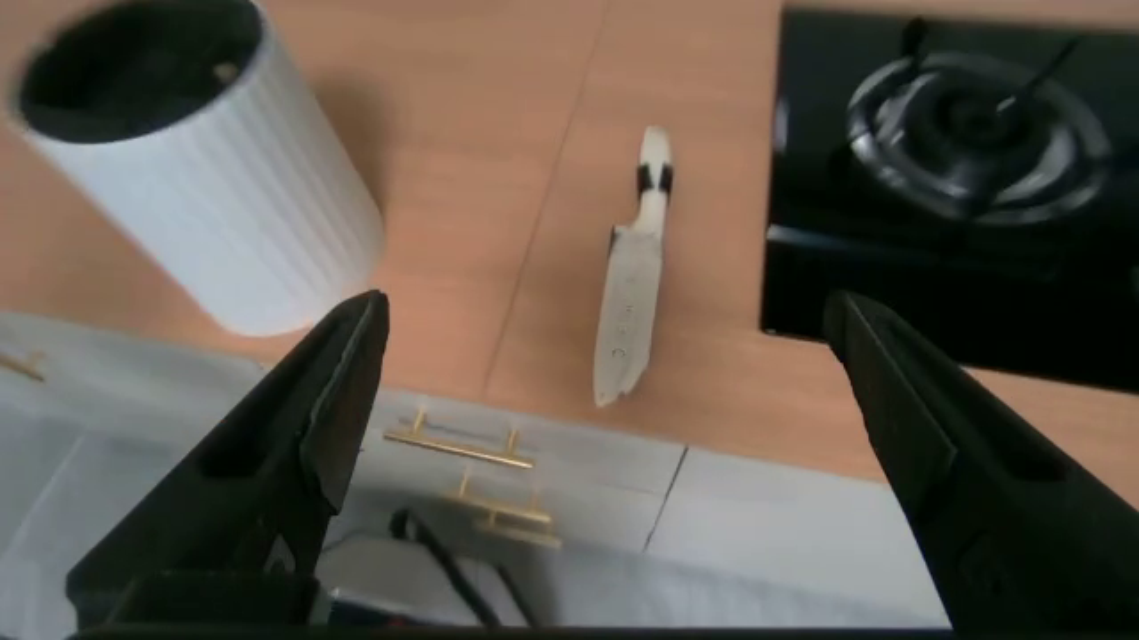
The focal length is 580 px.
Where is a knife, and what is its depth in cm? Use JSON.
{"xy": [634, 240], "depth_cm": 49.0}
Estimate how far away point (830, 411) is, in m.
0.428
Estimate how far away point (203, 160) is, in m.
0.319
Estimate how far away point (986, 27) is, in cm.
61.7
